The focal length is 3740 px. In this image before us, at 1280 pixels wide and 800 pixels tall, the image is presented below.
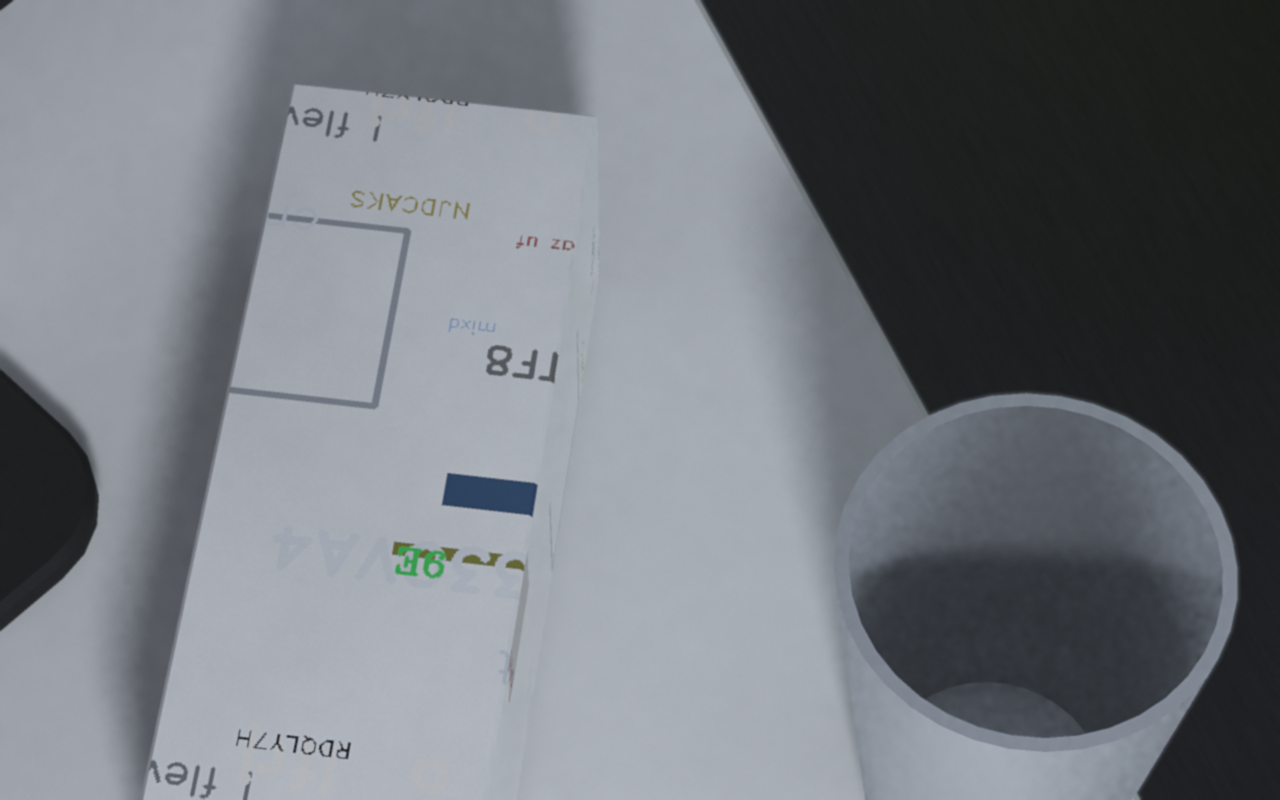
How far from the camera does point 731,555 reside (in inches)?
34.63

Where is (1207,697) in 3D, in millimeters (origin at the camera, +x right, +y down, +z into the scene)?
(237, 124, 1563)

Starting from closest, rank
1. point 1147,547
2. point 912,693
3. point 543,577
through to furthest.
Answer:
point 912,693 < point 1147,547 < point 543,577

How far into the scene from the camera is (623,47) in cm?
95.3

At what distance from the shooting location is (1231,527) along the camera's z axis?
160.3cm

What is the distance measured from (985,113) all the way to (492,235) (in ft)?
2.938

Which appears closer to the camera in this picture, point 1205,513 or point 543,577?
point 1205,513

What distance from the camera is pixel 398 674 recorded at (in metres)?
0.786

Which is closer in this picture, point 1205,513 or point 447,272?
point 1205,513

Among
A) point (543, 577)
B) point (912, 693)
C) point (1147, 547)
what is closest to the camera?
point (912, 693)

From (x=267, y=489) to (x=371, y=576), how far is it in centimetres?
3.1

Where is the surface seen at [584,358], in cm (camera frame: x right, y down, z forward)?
(-1.3, -1.0, 90.1)

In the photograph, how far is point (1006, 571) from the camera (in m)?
0.823

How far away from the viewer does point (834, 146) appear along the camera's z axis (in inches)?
66.97

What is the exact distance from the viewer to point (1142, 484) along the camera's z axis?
779 millimetres

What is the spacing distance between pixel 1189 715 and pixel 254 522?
823 millimetres

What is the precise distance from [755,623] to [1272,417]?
0.801m

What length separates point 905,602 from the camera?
81.6cm

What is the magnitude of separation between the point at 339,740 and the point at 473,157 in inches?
5.82

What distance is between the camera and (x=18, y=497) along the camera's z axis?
0.875m

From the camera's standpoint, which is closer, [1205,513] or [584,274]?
[1205,513]

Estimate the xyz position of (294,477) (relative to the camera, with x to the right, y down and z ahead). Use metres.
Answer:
(-0.075, 0.017, 0.810)
